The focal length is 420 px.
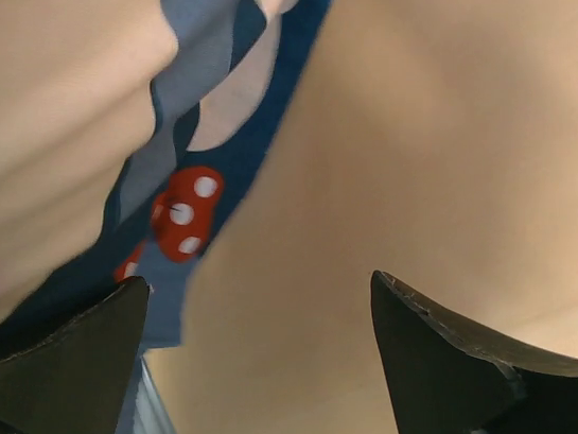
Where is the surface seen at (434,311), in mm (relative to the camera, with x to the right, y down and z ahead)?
(36, 23, 104)

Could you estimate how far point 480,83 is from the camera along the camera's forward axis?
160 mm

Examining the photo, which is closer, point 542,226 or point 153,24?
point 153,24

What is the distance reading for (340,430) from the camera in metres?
0.223

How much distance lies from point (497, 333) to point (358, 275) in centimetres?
11.3

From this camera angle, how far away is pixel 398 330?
118 mm

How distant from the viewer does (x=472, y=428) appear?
0.075 metres

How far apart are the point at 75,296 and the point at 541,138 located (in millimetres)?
159

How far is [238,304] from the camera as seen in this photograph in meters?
0.259

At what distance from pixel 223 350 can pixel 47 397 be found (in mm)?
200

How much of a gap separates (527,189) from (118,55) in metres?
0.143

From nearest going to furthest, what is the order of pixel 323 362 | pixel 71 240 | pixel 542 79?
pixel 71 240, pixel 542 79, pixel 323 362

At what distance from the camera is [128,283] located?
0.129 meters

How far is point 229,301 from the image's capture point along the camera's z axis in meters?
0.263

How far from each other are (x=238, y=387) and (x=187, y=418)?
7.3 centimetres

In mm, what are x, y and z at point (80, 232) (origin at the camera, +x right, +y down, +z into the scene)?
(-49, 4, 97)

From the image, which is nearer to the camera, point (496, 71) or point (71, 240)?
point (71, 240)

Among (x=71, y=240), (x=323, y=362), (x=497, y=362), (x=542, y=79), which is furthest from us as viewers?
(x=323, y=362)

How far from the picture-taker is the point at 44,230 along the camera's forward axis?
3.40 inches

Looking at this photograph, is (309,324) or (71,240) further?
(309,324)

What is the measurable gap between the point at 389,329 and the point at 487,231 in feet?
0.219

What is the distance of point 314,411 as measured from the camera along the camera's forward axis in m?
0.232

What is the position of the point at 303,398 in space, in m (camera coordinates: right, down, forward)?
(0.008, 0.103, 0.236)
